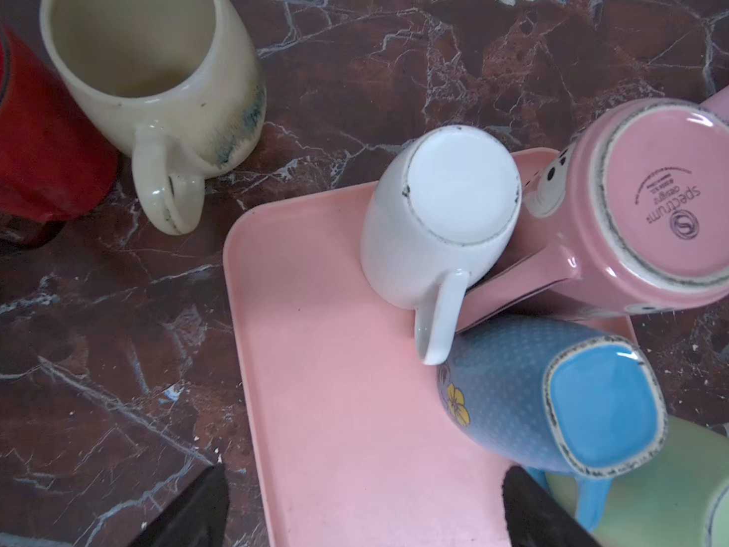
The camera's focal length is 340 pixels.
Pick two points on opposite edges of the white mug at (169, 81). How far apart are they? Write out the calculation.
Physical size ≈ 9.1 cm
Edges: (97, 127), (247, 34)
Size in pixels = √((247 - 97)² + (127 - 34)²) = 176 px
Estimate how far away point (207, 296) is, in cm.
23.6
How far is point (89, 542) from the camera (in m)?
0.213
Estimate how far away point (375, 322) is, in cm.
23.8
